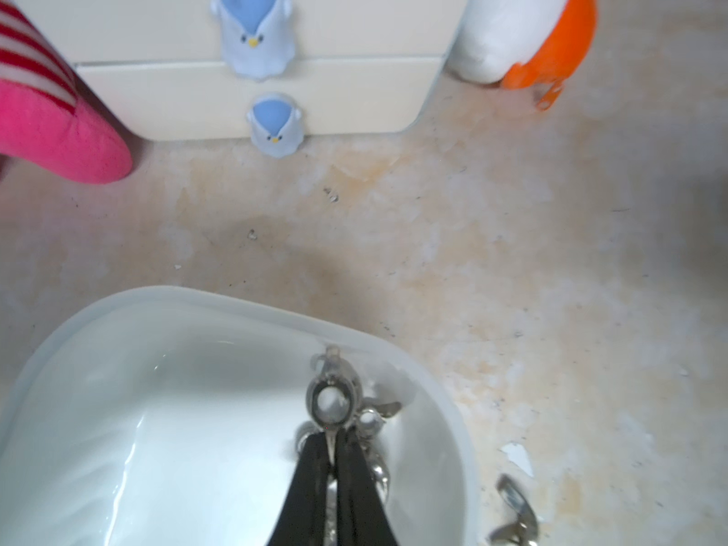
The image puts the loose nut at x=517, y=513 at a depth of 17 cm.
Comparing how far the table at x=528, y=283 and the wing nut at x=333, y=401 are from the camera, the farther is the table.
A straight line from the wing nut at x=333, y=401 to the table at x=528, y=283 would be 15 cm long.
